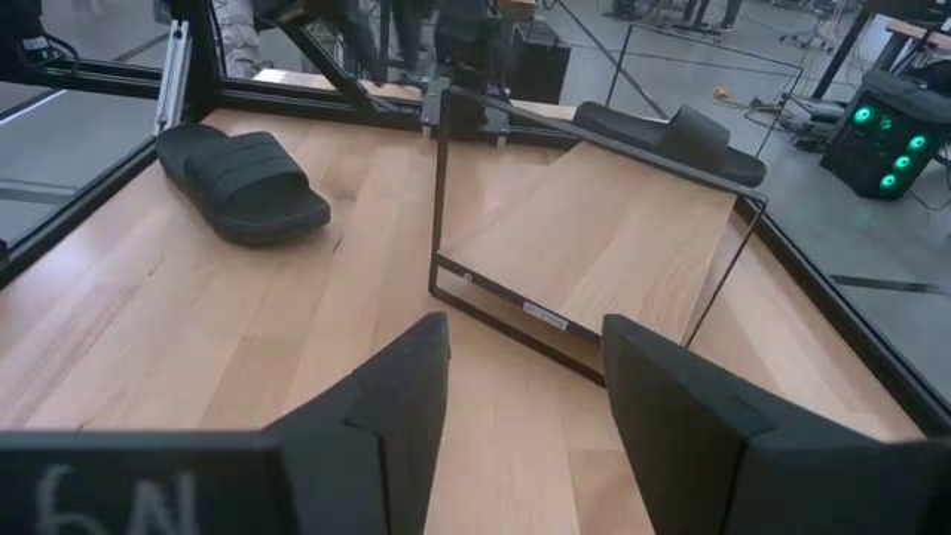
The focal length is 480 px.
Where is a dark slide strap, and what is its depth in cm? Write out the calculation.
Pixel: (242, 161)
Opposite edges: (192, 180), (288, 156)
Size in the image = √((288 − 192)² + (180 − 156)²) = 99 px
Real size ≈ 9.0 cm
Distance from the camera = focal length × real size ÷ size in the image = 480 × 9.0 ÷ 99 = 43.6 cm
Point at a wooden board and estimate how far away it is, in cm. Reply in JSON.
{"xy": [176, 332], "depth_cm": 35.5}
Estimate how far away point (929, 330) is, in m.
1.92
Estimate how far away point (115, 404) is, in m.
0.30
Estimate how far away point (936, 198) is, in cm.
297.2
